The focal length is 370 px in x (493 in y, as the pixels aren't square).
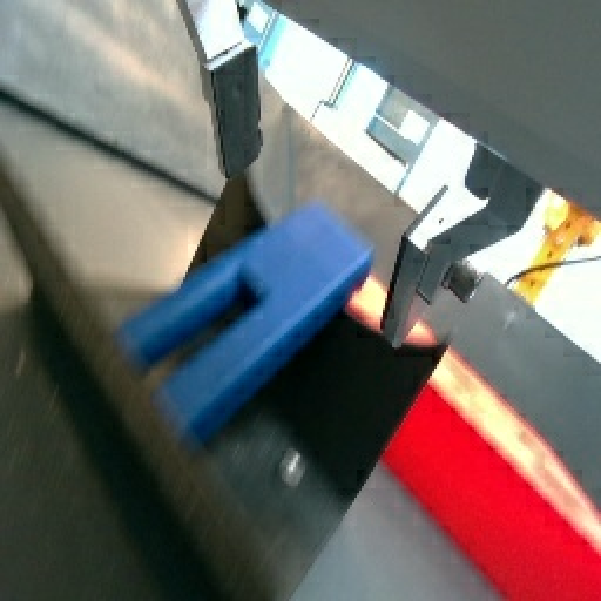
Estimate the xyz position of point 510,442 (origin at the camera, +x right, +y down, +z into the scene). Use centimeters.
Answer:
(14.0, 6.9, 23.5)

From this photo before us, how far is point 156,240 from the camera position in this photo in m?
0.245

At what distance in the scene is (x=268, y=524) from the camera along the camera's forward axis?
0.387ft

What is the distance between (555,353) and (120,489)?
1.832ft

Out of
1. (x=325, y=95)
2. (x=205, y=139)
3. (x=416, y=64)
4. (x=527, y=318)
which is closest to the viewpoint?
(x=416, y=64)

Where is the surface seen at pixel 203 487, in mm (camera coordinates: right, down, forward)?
(-17, 26, 67)

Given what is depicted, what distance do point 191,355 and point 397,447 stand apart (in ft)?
0.439

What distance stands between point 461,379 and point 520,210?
237 mm

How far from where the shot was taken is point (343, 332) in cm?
15.6

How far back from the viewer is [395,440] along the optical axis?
0.725ft

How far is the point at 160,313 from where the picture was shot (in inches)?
4.73

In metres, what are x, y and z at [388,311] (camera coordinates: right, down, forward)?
(0.035, 0.003, 0.135)

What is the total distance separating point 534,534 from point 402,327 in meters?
0.136

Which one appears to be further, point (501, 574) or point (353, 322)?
point (501, 574)

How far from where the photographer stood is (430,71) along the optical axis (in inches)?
2.78

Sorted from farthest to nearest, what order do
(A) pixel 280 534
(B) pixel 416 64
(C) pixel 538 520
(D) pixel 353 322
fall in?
(C) pixel 538 520 → (D) pixel 353 322 → (A) pixel 280 534 → (B) pixel 416 64

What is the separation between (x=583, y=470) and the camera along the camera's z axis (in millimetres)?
455

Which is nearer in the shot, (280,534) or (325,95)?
(280,534)

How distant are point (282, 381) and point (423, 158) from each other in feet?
7.652

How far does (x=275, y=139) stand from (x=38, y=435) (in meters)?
0.566

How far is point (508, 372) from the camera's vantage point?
50.2 cm

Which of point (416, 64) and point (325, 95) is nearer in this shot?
point (416, 64)

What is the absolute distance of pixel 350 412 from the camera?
15.4cm
